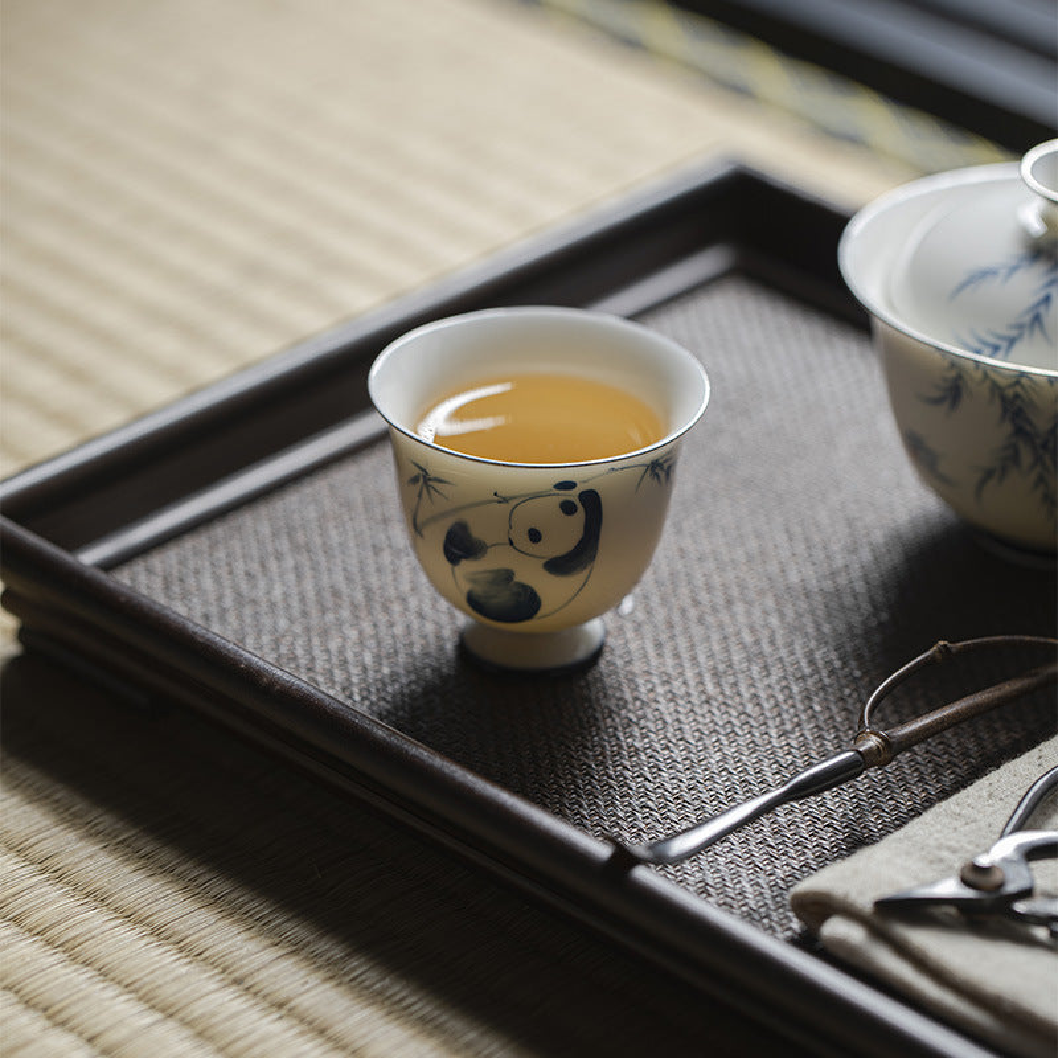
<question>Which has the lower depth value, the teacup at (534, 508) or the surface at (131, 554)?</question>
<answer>teacup at (534, 508)</answer>
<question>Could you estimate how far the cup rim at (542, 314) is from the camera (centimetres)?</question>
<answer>49.5</answer>
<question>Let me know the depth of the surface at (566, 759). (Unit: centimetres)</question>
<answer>47.0</answer>
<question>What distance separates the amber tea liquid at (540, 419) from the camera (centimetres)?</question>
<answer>47.4</answer>
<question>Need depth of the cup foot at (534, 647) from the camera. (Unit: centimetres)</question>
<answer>48.9</answer>
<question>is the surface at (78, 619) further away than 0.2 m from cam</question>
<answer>yep</answer>
